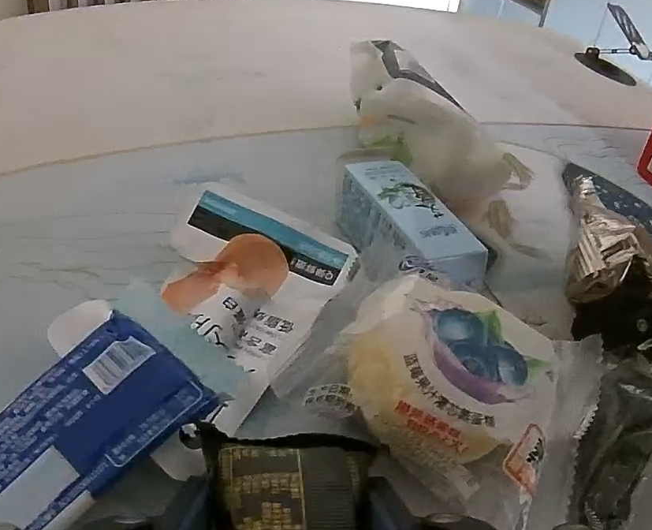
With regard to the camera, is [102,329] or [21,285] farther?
[21,285]

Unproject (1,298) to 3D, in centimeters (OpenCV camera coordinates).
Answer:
(-13.1, 1.0, 21.3)

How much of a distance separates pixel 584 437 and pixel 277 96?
29.8cm

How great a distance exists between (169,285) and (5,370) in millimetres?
72

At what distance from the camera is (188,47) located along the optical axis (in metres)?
0.445

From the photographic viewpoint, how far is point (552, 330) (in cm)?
25.1

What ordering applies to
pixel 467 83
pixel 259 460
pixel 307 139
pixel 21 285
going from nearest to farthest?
pixel 259 460
pixel 21 285
pixel 307 139
pixel 467 83

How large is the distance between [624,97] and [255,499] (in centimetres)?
62.4

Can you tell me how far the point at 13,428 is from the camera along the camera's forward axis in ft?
0.485

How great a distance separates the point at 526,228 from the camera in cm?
31.3

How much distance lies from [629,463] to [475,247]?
0.103m

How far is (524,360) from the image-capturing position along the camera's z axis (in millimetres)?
171

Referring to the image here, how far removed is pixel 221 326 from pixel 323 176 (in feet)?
0.462

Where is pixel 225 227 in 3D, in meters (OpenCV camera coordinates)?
(-0.039, -0.015, 0.233)

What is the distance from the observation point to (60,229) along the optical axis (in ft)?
0.820

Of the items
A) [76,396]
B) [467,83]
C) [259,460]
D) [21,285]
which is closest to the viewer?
[259,460]

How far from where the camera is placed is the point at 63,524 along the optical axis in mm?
134

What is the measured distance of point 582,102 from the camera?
0.519 meters

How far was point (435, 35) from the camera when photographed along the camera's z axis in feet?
1.899

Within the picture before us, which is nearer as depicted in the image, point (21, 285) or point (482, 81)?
point (21, 285)

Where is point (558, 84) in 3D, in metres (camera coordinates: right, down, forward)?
(0.232, -0.185, 0.541)

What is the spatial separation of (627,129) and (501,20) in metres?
0.292

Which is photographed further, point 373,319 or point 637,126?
point 637,126
